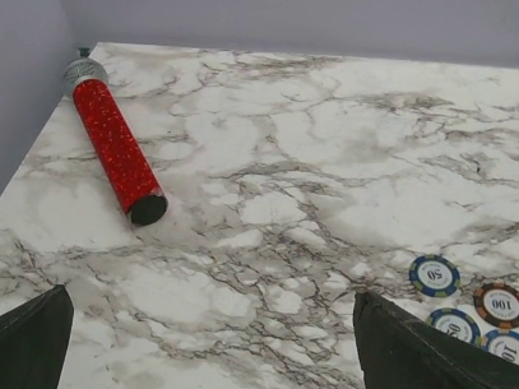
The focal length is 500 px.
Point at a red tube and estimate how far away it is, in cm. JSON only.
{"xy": [135, 186], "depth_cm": 43.9}
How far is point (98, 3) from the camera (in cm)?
61.7
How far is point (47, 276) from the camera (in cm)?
42.8
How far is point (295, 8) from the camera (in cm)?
57.4
